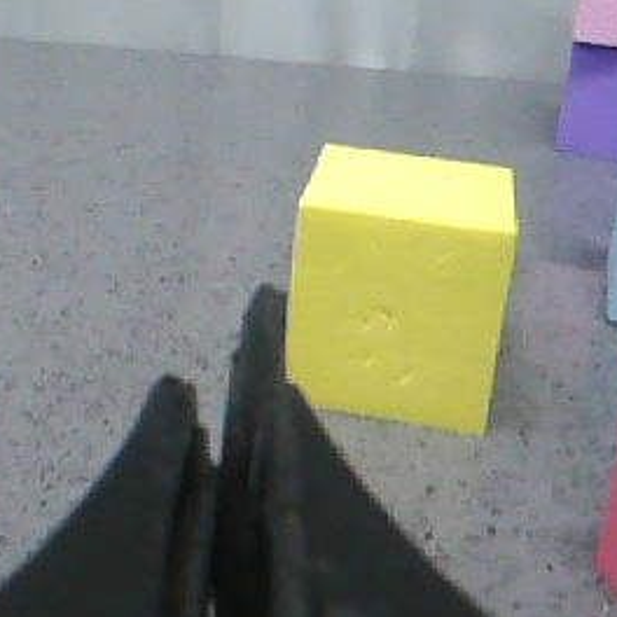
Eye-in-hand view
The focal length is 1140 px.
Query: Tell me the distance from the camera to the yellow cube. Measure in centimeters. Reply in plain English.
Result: The yellow cube is at a depth of 31.5 centimetres.
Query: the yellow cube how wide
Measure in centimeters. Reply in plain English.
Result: A gripper closing on the yellow cube needs an opening of about 5.9 centimetres.
